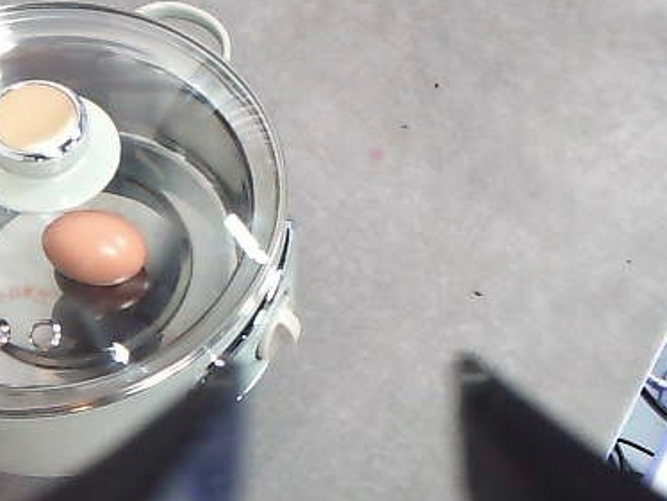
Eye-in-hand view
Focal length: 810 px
Relative to the camera, the pot at pixel (32, 238) sits at a depth of 51.9 centimeters.
The spot at (352, 410) lies at a distance from the pot at pixel (32, 238) of about 23.2 centimeters.
The orange-brown egg at pixel (93, 248) appears at a camera distance of 48.7 centimeters.
The depth at the spot at (589, 191) is 62.8 centimeters.
Out of the spot at (175, 305) and the spot at (248, 56), closest to the camera is the spot at (175, 305).
